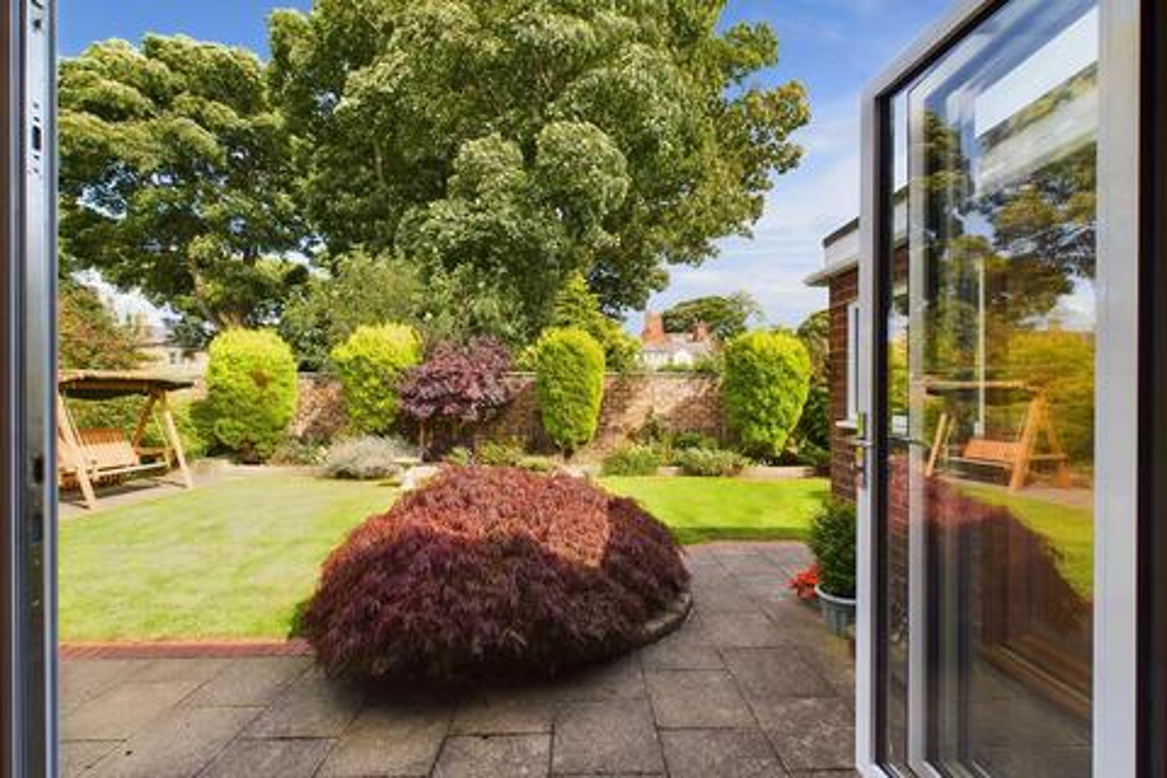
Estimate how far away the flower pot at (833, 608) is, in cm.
320.2
